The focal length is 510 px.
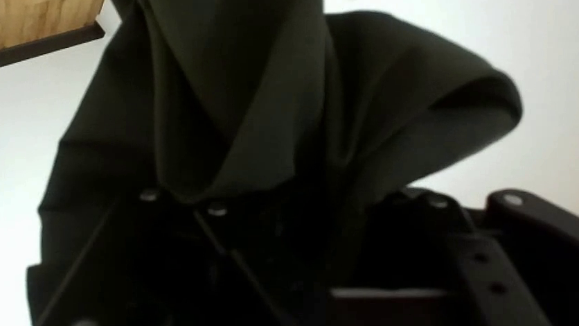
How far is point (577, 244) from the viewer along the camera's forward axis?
0.381 ft

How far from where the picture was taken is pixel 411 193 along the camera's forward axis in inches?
5.49

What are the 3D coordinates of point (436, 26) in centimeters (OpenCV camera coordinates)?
(50.9, -47.6, 180.2)

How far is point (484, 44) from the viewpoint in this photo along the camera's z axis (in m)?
1.71

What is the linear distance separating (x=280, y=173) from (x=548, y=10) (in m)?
1.67

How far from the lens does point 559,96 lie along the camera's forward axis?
5.363 feet

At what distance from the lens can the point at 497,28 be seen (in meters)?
1.67

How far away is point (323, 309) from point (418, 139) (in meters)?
0.07

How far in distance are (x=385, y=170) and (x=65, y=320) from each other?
0.284 feet

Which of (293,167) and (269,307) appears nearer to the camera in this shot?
(269,307)

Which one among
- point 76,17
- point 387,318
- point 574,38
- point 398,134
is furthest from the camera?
point 76,17

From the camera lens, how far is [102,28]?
3041 mm

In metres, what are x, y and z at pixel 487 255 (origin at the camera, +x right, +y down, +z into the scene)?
(0.038, 0.018, 0.104)

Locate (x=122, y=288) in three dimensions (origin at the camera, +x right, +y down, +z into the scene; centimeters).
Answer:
(-3.1, 2.3, 9.4)

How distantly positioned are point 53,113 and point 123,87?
2771 millimetres

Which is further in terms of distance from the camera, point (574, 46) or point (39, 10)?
point (39, 10)

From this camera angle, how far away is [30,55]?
2.73 metres

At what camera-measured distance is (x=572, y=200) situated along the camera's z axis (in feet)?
5.80

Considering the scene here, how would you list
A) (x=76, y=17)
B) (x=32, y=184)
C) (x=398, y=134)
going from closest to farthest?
1. (x=398, y=134)
2. (x=32, y=184)
3. (x=76, y=17)

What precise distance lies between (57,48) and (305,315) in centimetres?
315.2

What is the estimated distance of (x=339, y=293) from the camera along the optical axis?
0.303ft

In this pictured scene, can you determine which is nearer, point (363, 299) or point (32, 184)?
point (363, 299)

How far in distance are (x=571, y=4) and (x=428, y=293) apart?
1684 mm
